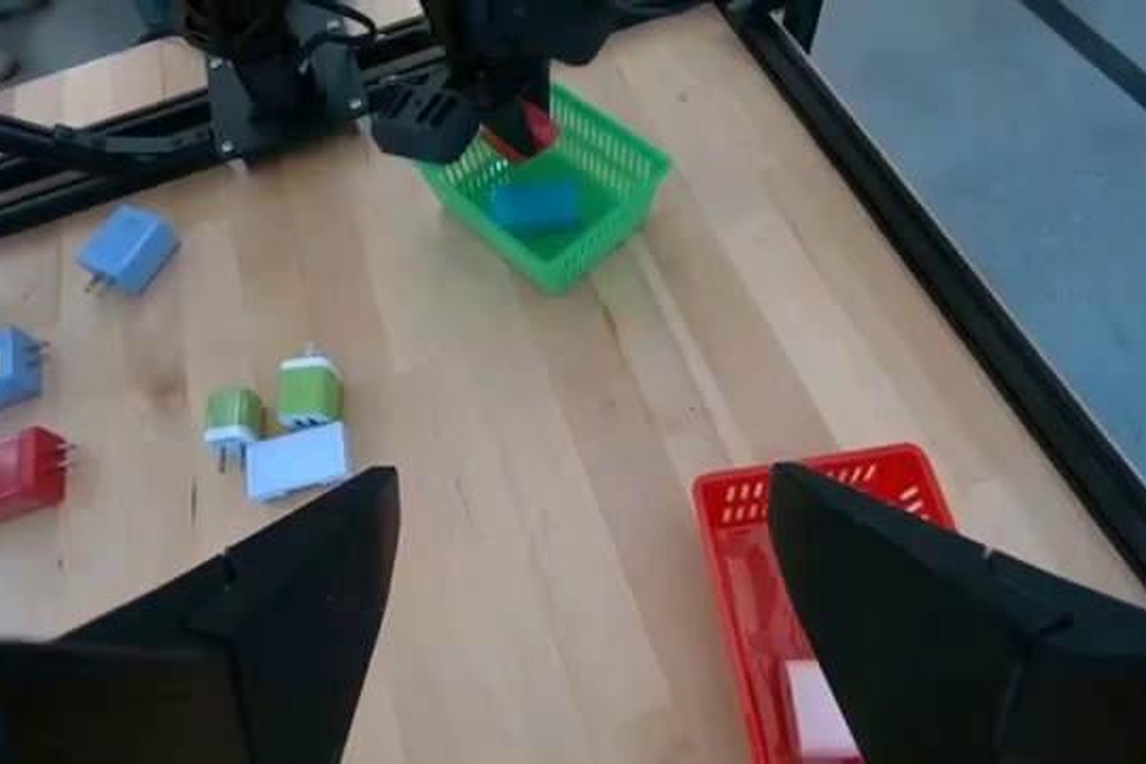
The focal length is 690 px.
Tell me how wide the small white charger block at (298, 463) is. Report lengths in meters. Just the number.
0.037
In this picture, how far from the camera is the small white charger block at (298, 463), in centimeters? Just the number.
42.0
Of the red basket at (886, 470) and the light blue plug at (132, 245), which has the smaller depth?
red basket
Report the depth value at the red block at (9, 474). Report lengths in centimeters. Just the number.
42.7
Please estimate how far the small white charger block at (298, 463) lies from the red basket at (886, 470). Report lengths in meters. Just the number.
0.328
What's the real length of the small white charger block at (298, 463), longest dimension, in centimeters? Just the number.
6.3
